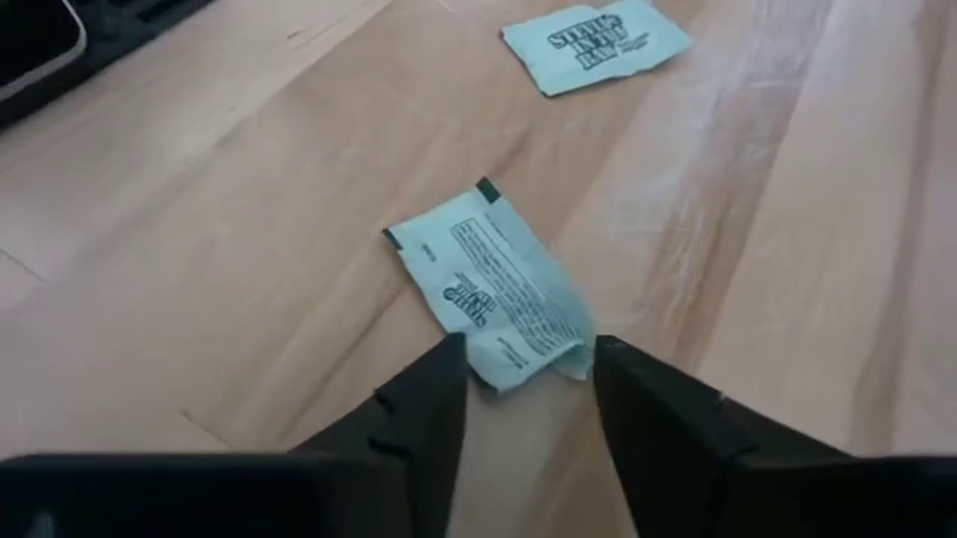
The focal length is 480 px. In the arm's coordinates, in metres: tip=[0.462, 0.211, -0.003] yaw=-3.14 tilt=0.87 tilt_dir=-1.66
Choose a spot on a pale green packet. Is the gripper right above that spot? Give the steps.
Pale green packet: pixel (489, 277)
Going straight down, the gripper lands at: (527, 354)
Gap right in the image ≈ -0.008 m
Gap up in the image ≈ 0.019 m
Image right, in the arm's axes = (cos(yaw), sin(yaw)) = (cos(-3.14), sin(-3.14)) = (-1.000, -0.002)
Image up, in the arm's axes = (-sin(yaw), cos(yaw)) = (0.002, -1.000)
Move = gap right × image right + gap up × image up = -0.008 × (-1.000, -0.002) + 0.019 × (0.002, -1.000) = (0.008, -0.019) m
Target = tip + move = (0.462, 0.211) + (0.008, -0.019) = (0.470, 0.192) m
Distance to move = √(0.008² + (-0.019)²) = 0.021 m
Lined up (within 0.02 m)? 0.021 ≥ 0.02, so no
